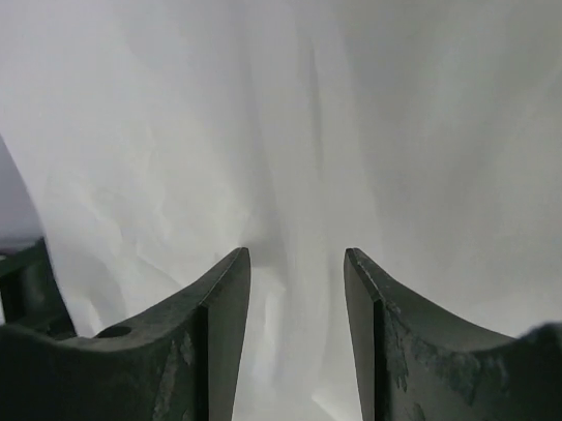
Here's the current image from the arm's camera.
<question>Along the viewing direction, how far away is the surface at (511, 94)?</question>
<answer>19.1 centimeters</answer>
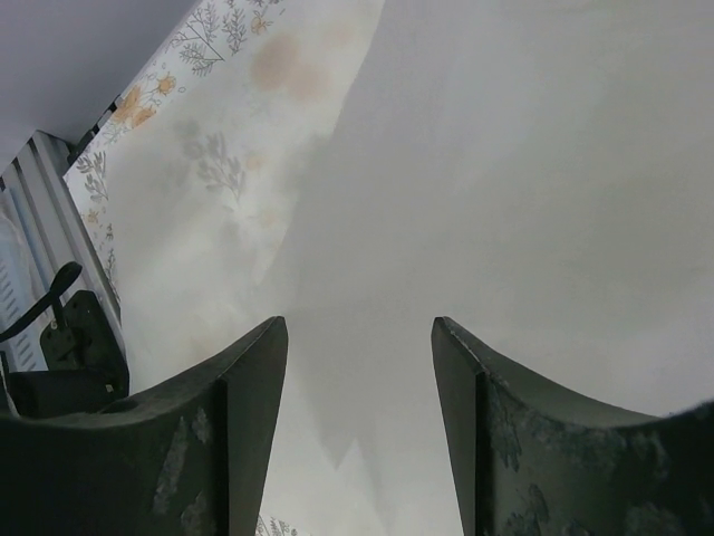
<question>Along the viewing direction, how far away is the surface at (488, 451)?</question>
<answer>8.6 centimeters</answer>
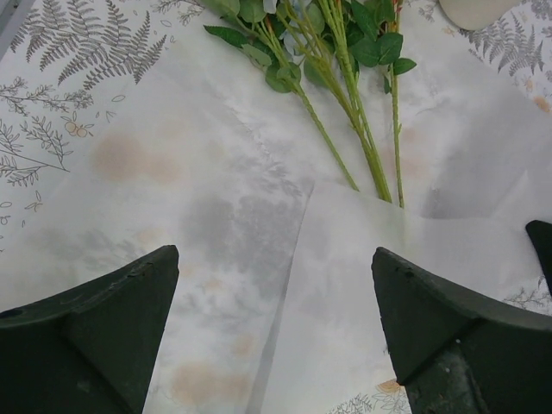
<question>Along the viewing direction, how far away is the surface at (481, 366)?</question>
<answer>6.9 centimeters</answer>
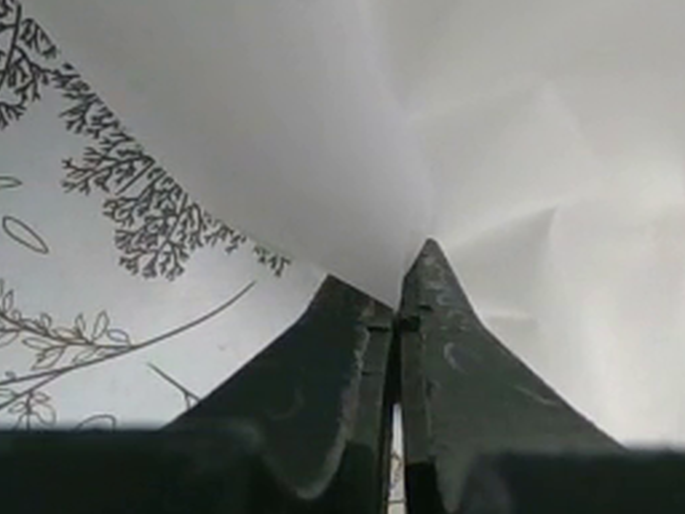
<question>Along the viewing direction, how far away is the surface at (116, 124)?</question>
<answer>16.3 centimeters</answer>
